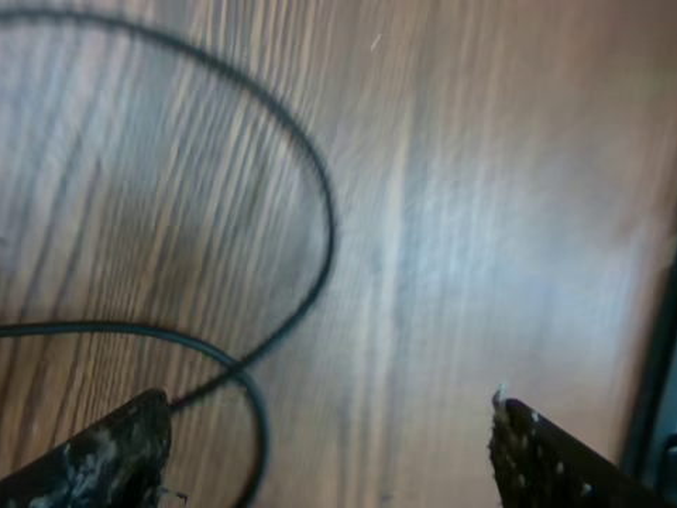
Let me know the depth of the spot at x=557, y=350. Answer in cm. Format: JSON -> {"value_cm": 26.1}
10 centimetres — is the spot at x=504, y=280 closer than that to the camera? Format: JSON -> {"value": false}
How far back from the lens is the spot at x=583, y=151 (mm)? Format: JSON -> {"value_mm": 249}
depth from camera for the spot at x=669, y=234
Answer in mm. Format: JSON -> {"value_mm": 283}
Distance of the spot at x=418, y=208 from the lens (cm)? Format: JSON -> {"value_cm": 21.5}
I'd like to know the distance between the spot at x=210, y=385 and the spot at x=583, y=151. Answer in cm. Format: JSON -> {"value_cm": 22.5}
